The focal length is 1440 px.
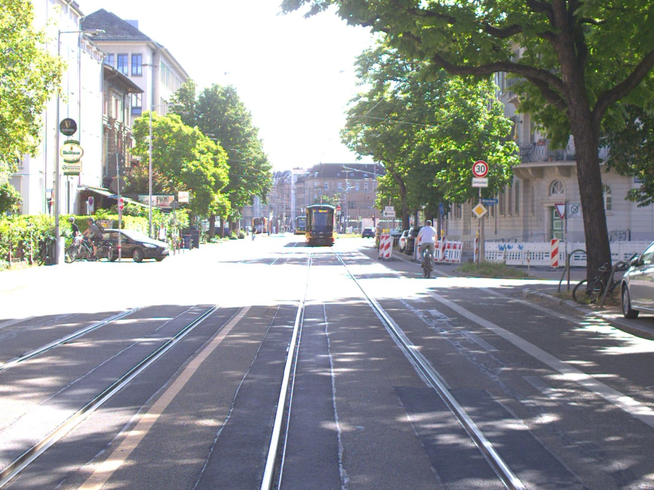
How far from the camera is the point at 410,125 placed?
7115 cm

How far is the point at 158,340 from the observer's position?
1884 centimetres

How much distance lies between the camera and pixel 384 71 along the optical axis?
78283 millimetres

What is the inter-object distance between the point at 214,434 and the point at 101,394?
2.72m

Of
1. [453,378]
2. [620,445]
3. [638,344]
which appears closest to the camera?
[620,445]

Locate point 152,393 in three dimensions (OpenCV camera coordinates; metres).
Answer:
(-1.60, 1.35, 13.10)

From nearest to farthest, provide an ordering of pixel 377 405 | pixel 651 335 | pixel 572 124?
pixel 377 405
pixel 651 335
pixel 572 124

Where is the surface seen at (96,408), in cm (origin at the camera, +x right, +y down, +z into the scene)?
(-195, 137, 1209)

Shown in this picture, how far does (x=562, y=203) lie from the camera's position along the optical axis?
6697 cm

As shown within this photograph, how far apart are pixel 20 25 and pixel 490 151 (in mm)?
23989

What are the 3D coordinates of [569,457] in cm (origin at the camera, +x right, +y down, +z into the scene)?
(166, 145, 987)

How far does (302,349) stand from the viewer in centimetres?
1790

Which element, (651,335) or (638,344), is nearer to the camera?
(638,344)

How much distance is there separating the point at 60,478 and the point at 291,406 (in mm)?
3756

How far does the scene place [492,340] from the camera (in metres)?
19.4

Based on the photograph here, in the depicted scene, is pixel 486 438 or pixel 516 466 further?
pixel 486 438

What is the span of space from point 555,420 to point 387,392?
2.12 m

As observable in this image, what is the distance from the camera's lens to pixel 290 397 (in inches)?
507

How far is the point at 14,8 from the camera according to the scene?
38.8 metres

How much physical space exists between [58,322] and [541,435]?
1302 centimetres

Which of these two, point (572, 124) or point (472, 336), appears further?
point (572, 124)

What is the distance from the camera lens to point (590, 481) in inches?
349

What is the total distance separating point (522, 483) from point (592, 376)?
6.73 m
